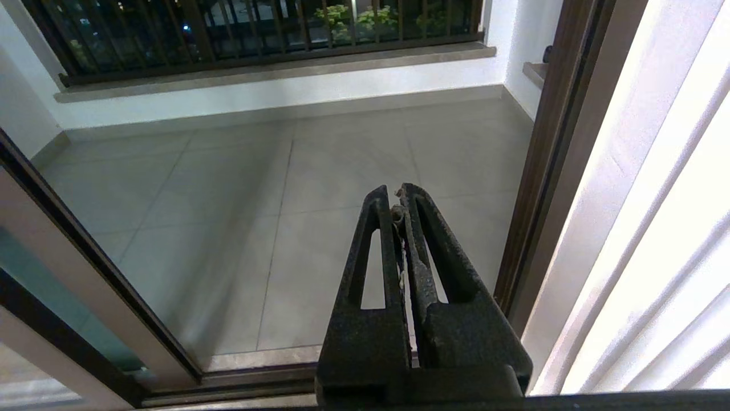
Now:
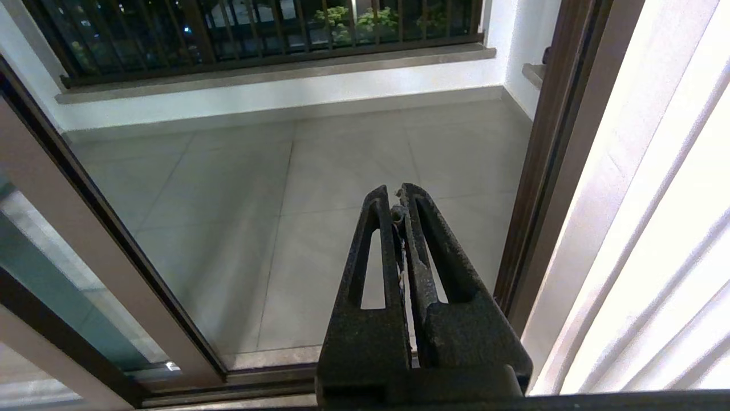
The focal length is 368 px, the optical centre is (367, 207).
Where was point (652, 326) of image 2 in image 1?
[653, 327]
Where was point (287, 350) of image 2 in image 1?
[287, 349]
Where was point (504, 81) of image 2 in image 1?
[504, 80]
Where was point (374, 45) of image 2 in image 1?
[374, 44]
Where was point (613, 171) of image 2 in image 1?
[615, 172]
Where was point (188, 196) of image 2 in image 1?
[187, 195]
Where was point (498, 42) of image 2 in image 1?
[499, 41]
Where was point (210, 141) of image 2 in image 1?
[210, 140]
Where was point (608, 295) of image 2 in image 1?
[609, 296]
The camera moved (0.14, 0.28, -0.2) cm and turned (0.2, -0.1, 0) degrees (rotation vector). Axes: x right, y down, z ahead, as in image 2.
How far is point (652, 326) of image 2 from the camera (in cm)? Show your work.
Same point in image 1: (653, 327)
Lens distortion: small
Corrected for the turn = (653, 327) rotated by (-0.2, 0.1, 0) degrees = (654, 329)
Shift in y = 329 − 326 = 3 px, too small to triangulate
Depth ≈ 43.4 cm
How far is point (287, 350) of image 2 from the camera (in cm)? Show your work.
Same point in image 1: (287, 349)
Lens distortion: small
Corrected for the turn = (287, 349) rotated by (-0.2, 0.1, 0) degrees = (288, 350)
Shift in x = 288 − 287 = 1 px, too small to triangulate
Depth ≈ 103.7 cm
